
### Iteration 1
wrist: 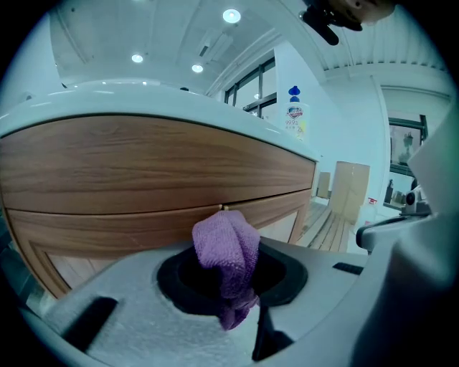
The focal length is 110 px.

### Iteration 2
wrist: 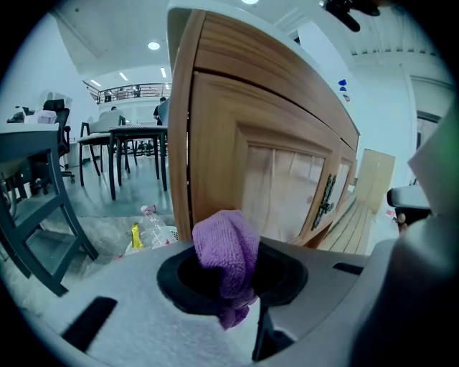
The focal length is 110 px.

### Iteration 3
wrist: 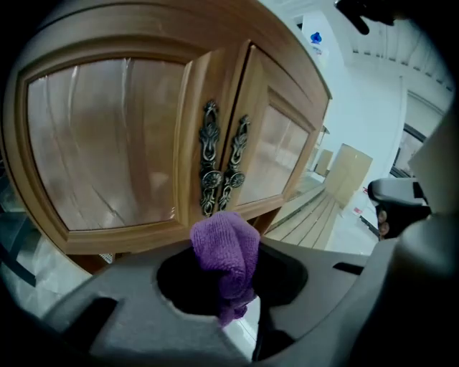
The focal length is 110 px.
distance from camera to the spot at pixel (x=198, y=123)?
approximately 92 millimetres
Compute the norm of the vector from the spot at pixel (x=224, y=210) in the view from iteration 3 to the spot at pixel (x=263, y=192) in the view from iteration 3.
approximately 107 millimetres
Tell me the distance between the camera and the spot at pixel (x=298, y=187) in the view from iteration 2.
approximately 149 millimetres
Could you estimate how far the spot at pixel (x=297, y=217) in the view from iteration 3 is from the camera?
approximately 769 millimetres
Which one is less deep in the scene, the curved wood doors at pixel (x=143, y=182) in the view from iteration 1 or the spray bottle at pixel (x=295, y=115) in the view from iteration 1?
the curved wood doors
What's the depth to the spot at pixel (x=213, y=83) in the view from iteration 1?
approximately 4296 millimetres
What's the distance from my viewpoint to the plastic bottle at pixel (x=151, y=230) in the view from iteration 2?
approximately 372 millimetres
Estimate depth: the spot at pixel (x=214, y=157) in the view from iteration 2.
approximately 79 millimetres
